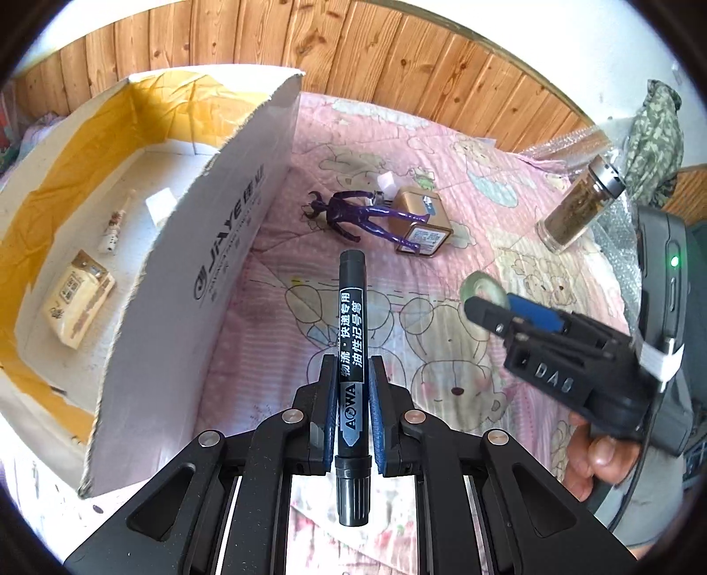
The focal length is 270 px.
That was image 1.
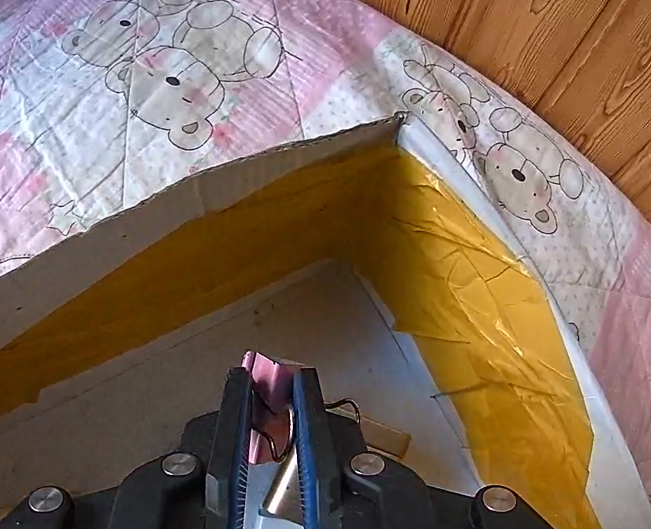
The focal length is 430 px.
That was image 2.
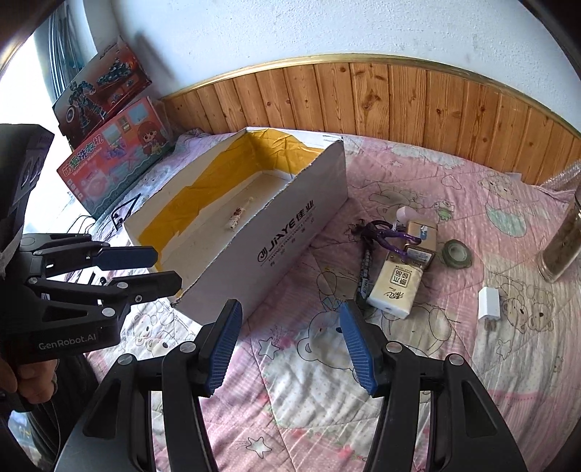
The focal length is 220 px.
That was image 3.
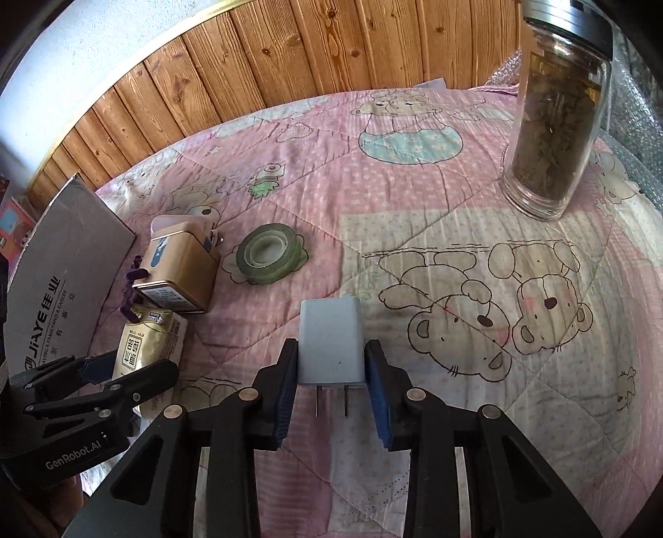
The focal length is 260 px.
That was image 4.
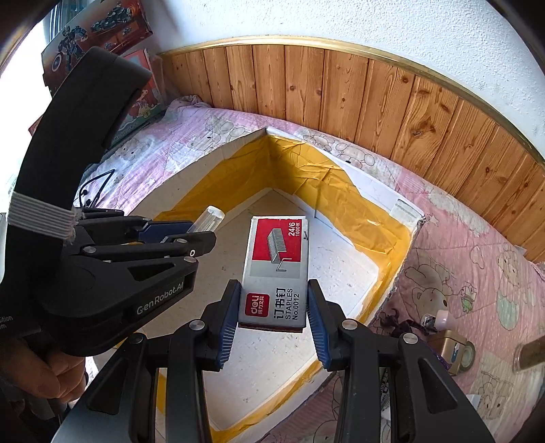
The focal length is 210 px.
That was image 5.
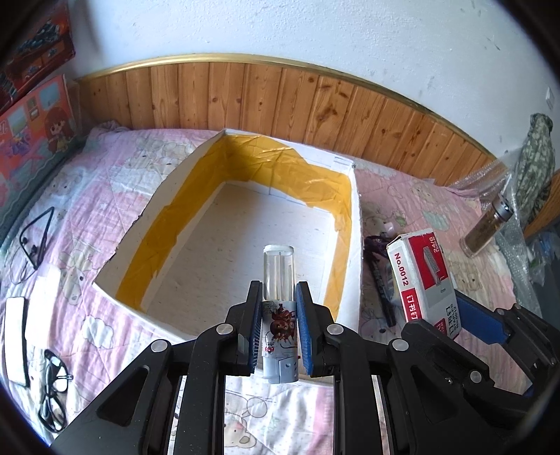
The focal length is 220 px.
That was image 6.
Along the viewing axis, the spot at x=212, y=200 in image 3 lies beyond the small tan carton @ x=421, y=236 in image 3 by 6.6 in.
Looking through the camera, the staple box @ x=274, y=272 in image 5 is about 4.6 in away.
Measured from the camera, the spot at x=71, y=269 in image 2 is 4.3 in away.
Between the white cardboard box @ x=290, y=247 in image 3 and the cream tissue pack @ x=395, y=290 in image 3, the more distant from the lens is the white cardboard box.
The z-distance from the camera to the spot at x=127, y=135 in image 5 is 21.6 in.
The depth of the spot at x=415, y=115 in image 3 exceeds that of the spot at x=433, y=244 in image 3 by 6.4 in.
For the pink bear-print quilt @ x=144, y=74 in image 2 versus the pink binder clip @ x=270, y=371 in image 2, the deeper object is the pink bear-print quilt.
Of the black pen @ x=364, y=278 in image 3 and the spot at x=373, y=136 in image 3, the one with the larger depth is the spot at x=373, y=136 in image 3.
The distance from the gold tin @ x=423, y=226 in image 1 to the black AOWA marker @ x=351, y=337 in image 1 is 5.8 in.
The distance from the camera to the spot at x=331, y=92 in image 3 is 18.2 in.
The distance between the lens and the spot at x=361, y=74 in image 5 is 11.4 in.
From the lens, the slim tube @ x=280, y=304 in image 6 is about 4.3 in away.
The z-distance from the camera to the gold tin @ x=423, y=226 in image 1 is 9.0 in.
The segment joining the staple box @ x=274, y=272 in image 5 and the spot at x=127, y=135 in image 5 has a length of 29.8 in.
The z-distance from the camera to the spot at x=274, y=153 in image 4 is 10.1 in.
